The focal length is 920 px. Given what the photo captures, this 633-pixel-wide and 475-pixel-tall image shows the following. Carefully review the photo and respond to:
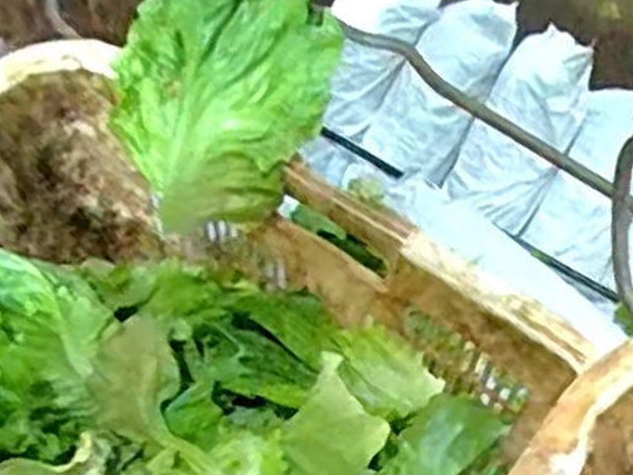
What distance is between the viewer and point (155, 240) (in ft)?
2.555

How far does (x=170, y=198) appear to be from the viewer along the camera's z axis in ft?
1.987

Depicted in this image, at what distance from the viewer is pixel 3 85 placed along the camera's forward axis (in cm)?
60.7

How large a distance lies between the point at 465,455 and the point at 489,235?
0.443 metres

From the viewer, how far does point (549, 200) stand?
1.072 meters

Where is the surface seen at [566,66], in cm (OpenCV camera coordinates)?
(27.5, -18.7, 101.1)

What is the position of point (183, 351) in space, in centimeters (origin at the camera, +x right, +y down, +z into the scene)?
(-9.5, 8.3, 66.5)

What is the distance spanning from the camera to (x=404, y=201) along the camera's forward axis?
1.006 metres

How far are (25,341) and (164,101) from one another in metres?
0.185

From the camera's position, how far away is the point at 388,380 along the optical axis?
65.7 cm

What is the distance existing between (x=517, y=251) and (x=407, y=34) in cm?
28.3

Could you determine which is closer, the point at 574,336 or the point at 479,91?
the point at 574,336

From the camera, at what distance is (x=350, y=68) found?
1064 mm

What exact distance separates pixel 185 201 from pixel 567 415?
11.63 inches

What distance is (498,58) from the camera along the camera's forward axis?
42.13 inches

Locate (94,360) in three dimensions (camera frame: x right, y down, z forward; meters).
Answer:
(-0.146, 0.082, 0.617)

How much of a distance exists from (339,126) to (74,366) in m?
0.578

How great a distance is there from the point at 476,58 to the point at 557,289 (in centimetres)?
28.2

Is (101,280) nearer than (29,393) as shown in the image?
No

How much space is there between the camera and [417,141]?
1.077 m

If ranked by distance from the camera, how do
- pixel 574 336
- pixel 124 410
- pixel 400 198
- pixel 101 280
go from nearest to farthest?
pixel 574 336 < pixel 124 410 < pixel 101 280 < pixel 400 198

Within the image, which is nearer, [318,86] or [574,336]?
[574,336]

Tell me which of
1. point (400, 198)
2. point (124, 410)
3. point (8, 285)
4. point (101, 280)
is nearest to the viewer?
point (124, 410)
